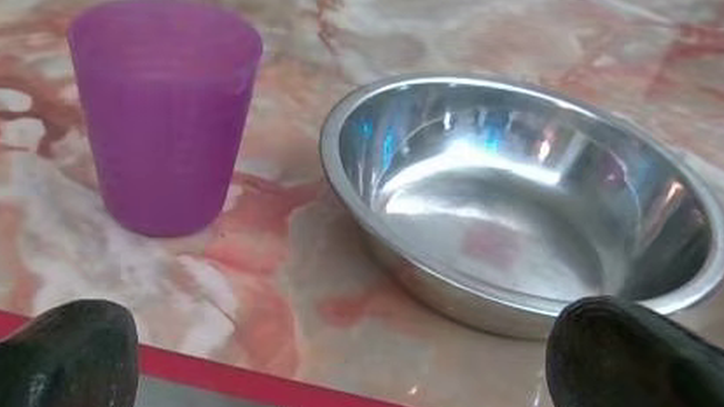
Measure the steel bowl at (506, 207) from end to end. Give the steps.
Physical size ≈ 16.5 cm
Endpoints: (321, 145), (720, 279)
Apparent size = sqrt((720 - 321)^2 + (279 - 145)^2) = 421 px
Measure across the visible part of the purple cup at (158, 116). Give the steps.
Physical size ≈ 6.0 cm
Endpoints: (86, 116), (245, 116)
Apparent size = 245 - 86 = 159 px
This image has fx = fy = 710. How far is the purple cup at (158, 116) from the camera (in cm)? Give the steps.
Distance = focal length * physical size / apparent size = 710 * 6.0 / 159 = 26.8 cm
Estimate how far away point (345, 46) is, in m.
0.47
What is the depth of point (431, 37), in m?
0.51
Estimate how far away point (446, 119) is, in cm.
34.7
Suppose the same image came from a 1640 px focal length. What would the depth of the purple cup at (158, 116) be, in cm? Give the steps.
Distance = focal length * physical size / apparent size = 1640 * 6.0 / 159 = 61.9 cm
